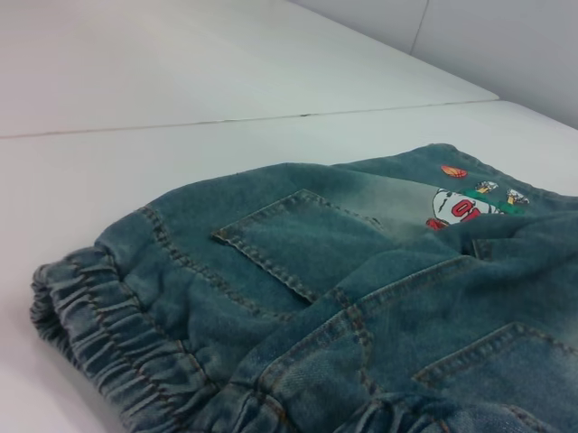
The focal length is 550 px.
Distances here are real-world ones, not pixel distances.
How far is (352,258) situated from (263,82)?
395 millimetres

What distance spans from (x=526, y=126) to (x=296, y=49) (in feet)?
1.25

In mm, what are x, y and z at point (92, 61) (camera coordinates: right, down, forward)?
(-215, -179, 628)

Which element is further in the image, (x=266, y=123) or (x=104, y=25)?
(x=104, y=25)

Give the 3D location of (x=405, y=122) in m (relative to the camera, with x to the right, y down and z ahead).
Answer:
(0.158, -0.125, 0.710)

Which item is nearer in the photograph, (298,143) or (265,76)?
(298,143)

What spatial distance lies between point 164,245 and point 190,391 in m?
0.11

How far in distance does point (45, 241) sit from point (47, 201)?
0.05 metres

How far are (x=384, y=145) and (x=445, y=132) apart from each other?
13.9 centimetres

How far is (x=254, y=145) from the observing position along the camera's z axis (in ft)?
1.75

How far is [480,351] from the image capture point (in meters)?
0.34

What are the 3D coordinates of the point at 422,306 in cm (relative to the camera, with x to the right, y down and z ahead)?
(8.7, 5.5, 34.7)

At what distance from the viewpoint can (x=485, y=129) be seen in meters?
0.77

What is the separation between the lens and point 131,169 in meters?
0.43

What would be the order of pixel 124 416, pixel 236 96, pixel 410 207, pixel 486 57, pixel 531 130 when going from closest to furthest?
1. pixel 124 416
2. pixel 410 207
3. pixel 236 96
4. pixel 531 130
5. pixel 486 57

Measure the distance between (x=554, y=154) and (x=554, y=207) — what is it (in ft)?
0.68

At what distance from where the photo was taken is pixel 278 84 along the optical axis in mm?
721

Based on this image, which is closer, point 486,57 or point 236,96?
point 236,96

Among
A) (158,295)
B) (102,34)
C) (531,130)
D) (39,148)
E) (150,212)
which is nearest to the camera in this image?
(158,295)

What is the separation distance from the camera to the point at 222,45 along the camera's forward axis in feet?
2.71

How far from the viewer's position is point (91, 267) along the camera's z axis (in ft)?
0.91

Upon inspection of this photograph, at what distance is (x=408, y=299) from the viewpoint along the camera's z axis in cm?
34.5

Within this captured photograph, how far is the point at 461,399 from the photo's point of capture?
0.974 feet
